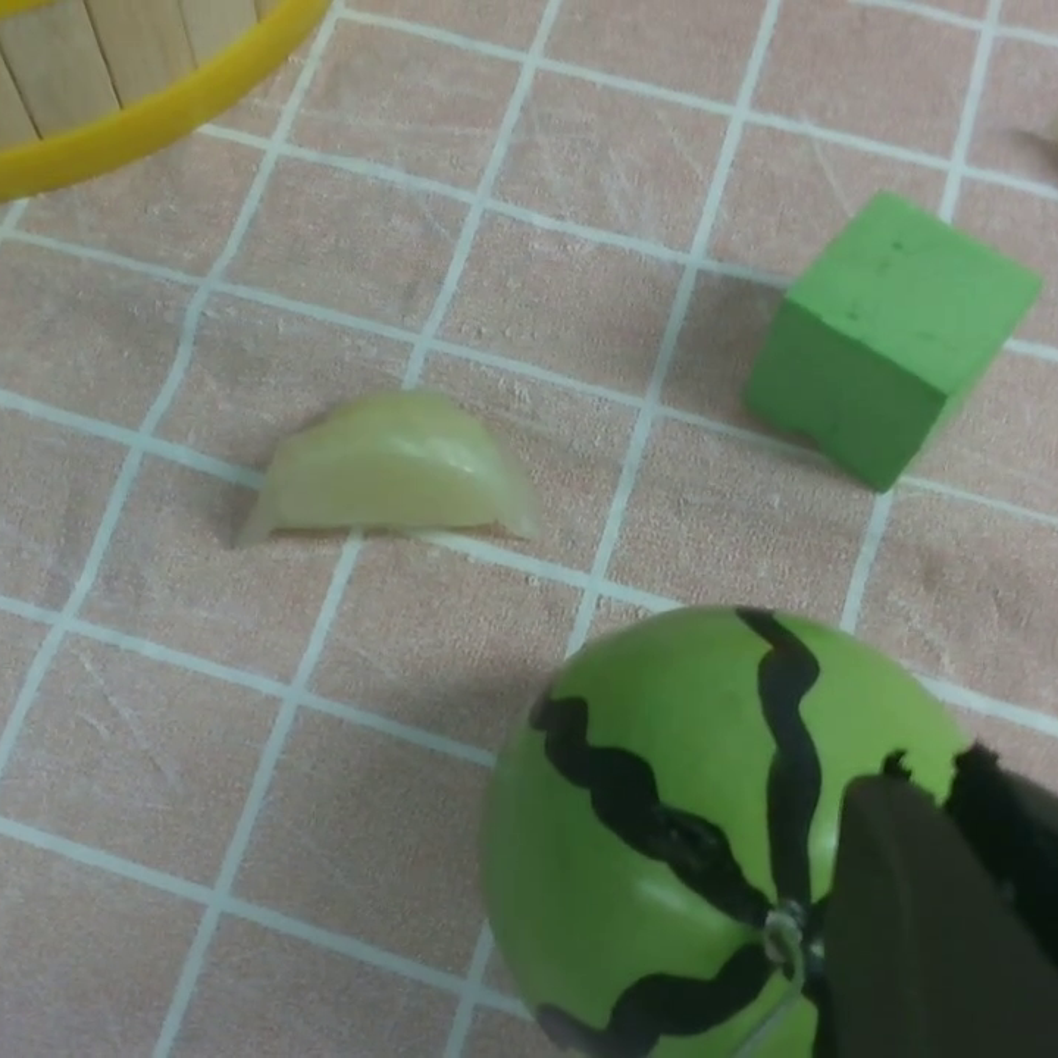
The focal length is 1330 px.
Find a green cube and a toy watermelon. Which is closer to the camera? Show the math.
Green cube: at (902, 310), depth ≈ 24.2 cm
Toy watermelon: at (713, 717), depth ≈ 18.0 cm
Comparison: 18.0 < 24.2
Closer to the camera: toy watermelon
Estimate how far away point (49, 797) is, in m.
0.251
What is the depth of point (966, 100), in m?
0.302
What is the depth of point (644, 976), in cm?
17.4
